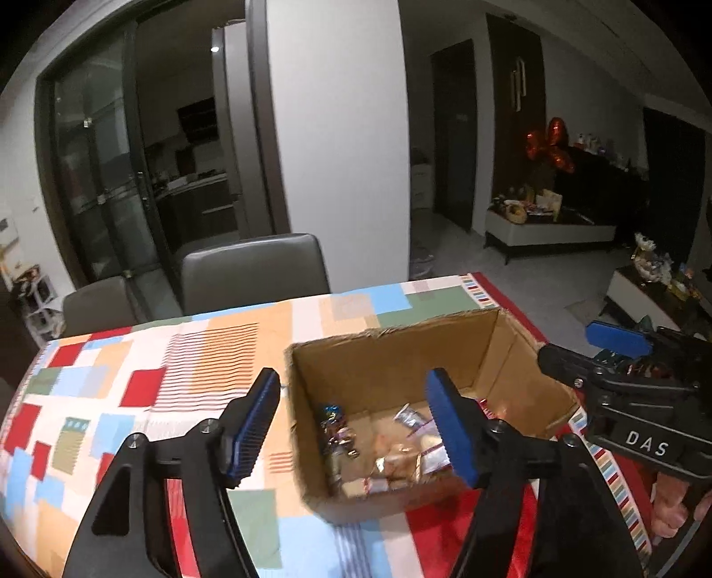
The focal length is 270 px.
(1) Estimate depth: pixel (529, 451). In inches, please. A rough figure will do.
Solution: 3in
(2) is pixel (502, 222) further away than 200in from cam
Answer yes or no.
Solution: no
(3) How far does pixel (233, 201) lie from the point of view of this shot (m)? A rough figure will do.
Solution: 1.35m
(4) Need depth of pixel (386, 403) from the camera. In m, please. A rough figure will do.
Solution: 0.33m
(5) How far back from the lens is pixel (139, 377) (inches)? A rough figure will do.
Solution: 16in
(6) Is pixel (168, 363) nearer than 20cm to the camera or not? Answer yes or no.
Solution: no
